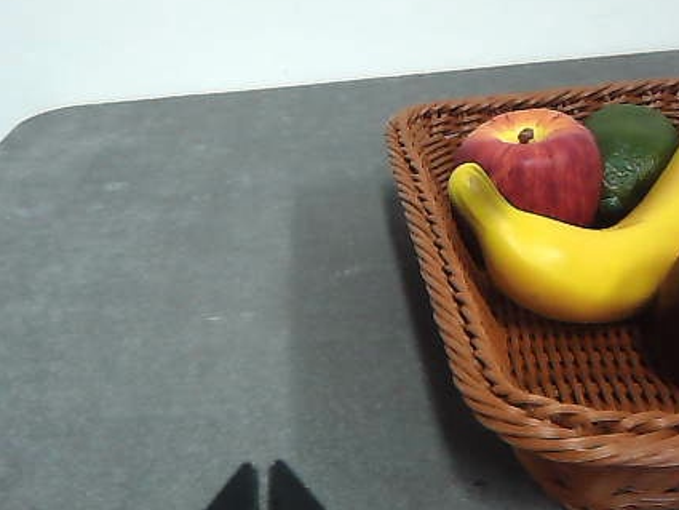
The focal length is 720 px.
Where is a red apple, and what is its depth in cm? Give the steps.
Position in the image: (537, 155)
Endpoints: (467, 136), (601, 180)
Size in the image = sqrt((601 - 467)^2 + (180 - 136)^2) = 141 px
Actual size: about 6.4 cm
Depth = focal length * actual size / size in the image = 720 * 6.4 / 141 = 32.7 cm
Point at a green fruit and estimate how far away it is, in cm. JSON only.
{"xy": [638, 139], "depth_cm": 36.4}
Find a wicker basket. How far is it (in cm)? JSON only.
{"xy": [601, 429], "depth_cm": 20.2}
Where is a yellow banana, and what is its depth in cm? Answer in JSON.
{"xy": [559, 269], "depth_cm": 29.2}
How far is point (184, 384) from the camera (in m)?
0.334
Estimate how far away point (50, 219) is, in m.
0.502
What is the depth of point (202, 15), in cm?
67.0
